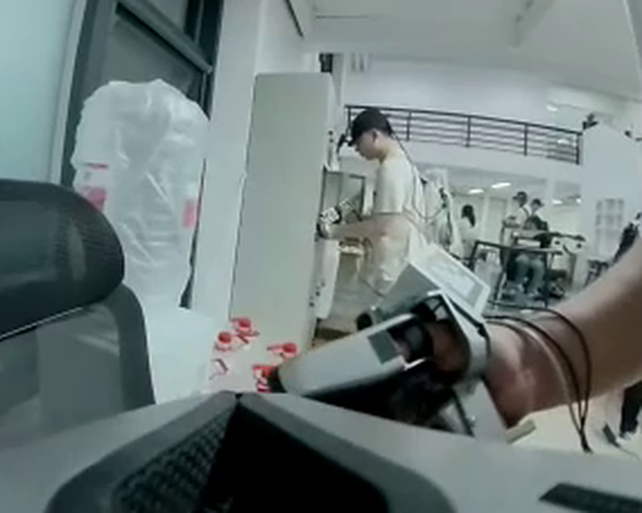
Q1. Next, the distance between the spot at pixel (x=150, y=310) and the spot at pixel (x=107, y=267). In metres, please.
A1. About 0.228 meters

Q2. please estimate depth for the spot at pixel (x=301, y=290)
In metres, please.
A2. About 1.808 meters

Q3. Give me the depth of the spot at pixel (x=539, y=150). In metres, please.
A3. About 6.648 meters

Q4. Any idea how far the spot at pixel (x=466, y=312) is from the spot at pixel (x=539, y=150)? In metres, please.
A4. About 8.069 meters

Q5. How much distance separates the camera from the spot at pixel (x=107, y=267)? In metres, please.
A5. About 0.367 meters

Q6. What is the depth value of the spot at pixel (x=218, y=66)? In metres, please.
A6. About 1.713 meters

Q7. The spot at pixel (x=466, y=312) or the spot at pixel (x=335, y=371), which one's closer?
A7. The spot at pixel (x=335, y=371)

